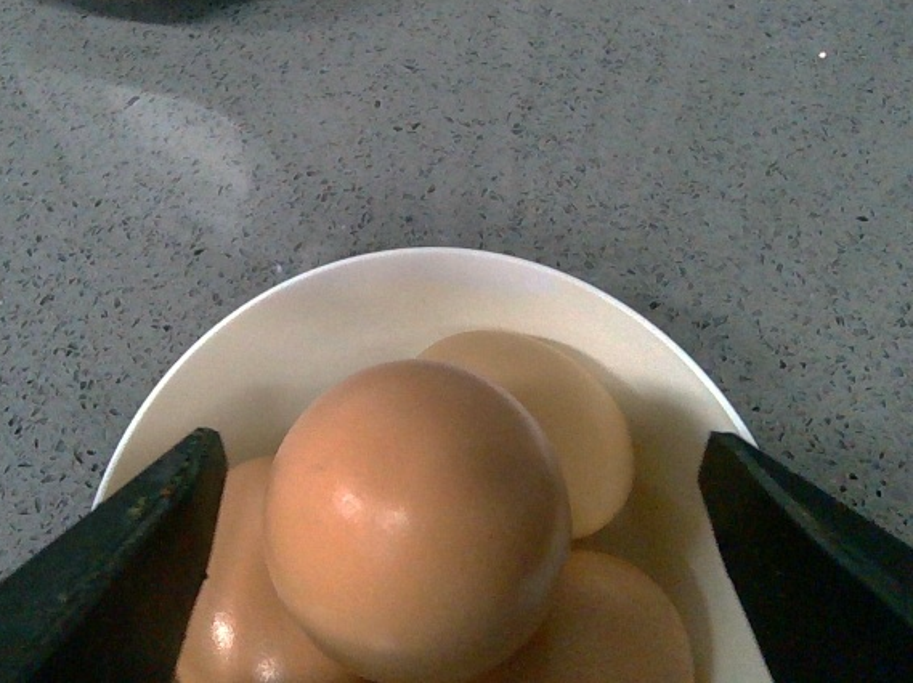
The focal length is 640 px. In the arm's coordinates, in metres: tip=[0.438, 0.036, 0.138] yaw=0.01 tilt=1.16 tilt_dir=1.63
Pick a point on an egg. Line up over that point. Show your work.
Egg: pixel (414, 517)
Spot straight below the gripper: (451, 449)
Gap right in the picture ~ -0.004 m
Gap up in the picture ~ -0.018 m
Picture right, in the arm's axes = (cos(yaw), sin(yaw)) = (cos(0.01), sin(0.01)) = (1.000, 0.010)
Picture up, in the arm's axes = (-sin(yaw), cos(yaw)) = (-0.010, 1.000)
Move = gap right * picture right + gap up * picture up = -0.004 * (1.000, 0.010) + (-0.018) * (-0.010, 1.000) = (-0.004, -0.018) m
Goal = tip + move = (0.438, 0.036) + (-0.004, -0.018) = (0.434, 0.018) m
Length of the move = sqrt((-0.004)**2 + (-0.018)**2) = 0.018 m
Lined up already (within 0.02 m)? 0.018 < 0.02, so yes
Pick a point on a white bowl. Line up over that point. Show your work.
White bowl: pixel (366, 290)
Spot straight below the gripper: (451, 449)
Gap right in the picture ~ -0.017 m
Gap up in the picture ~ 0.043 m
Picture right, in the arm's axes = (cos(yaw), sin(yaw)) = (cos(0.01), sin(0.01)) = (1.000, 0.010)
Picture up, in the arm's axes = (-sin(yaw), cos(yaw)) = (-0.010, 1.000)
Move = gap right * picture right + gap up * picture up = -0.017 * (1.000, 0.010) + 0.043 * (-0.010, 1.000) = (-0.017, 0.043) m
Goal = tip + move = (0.438, 0.036) + (-0.017, 0.043) = (0.421, 0.079) m
Length of the move = sqrt((-0.017)**2 + 0.043**2) = 0.046 m
Lined up already (within 0.02 m)? 0.046 >= 0.02, so no
